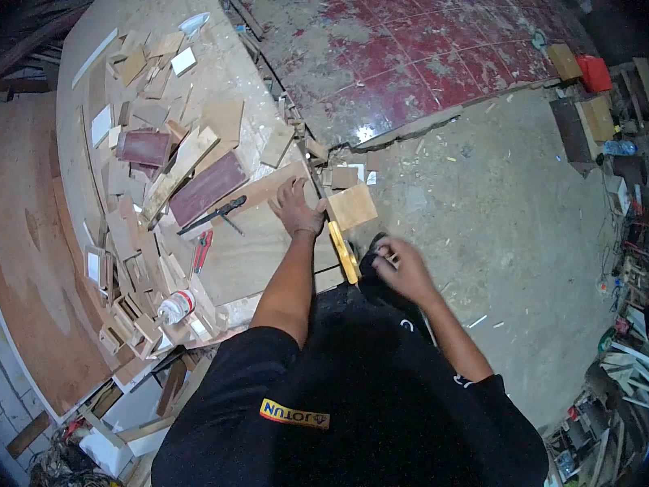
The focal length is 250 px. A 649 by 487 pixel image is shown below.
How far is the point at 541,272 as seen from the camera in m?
1.32

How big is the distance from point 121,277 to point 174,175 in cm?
49.6

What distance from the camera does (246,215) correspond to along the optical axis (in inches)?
25.44

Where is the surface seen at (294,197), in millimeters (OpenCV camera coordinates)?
(-70, -109, 588)

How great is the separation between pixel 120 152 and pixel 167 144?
0.848ft

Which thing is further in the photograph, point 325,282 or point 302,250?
point 325,282

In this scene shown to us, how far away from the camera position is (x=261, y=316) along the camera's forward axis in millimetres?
361

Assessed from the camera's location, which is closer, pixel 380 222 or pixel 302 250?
pixel 302 250

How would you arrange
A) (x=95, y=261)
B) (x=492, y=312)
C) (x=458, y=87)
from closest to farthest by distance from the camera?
(x=95, y=261) → (x=458, y=87) → (x=492, y=312)

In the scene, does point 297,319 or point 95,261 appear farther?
point 95,261

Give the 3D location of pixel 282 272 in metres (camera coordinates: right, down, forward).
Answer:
(-0.077, 0.053, 0.448)

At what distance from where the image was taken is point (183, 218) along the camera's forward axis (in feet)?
2.21

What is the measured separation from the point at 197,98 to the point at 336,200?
21.12 inches

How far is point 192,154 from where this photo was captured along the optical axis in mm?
601

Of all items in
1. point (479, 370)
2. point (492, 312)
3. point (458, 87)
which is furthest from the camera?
point (492, 312)

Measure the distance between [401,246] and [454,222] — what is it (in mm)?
1064

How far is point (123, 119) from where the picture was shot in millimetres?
614

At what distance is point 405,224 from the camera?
1329mm

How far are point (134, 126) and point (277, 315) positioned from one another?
846 millimetres

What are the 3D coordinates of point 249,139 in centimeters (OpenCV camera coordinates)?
(-20.3, -28.6, 62.1)

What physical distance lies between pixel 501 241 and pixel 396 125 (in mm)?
975

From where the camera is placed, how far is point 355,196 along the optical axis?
61.3 cm

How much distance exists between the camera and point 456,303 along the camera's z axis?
1.41m
